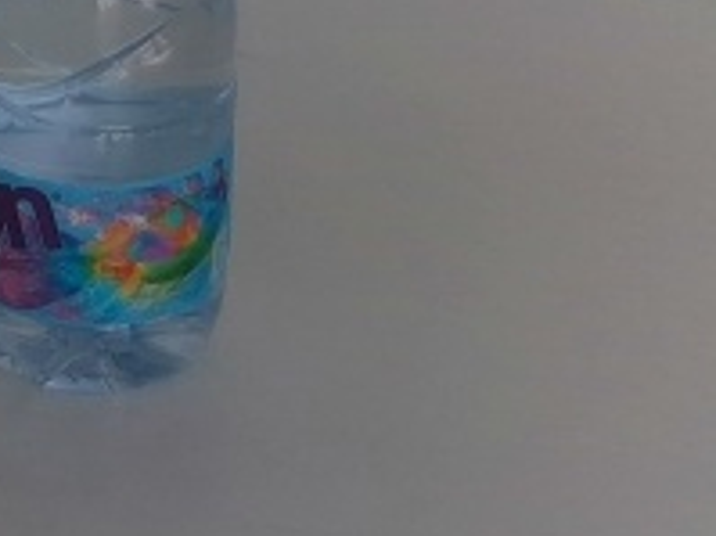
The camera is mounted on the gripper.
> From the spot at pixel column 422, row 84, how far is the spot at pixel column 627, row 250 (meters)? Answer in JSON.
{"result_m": 0.116}
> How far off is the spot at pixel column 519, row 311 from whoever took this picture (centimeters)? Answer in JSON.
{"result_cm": 44.1}
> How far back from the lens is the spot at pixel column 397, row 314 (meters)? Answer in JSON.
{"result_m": 0.433}
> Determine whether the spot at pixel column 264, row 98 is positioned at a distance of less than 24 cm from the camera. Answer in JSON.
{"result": false}
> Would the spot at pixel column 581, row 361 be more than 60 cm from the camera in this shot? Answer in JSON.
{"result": false}
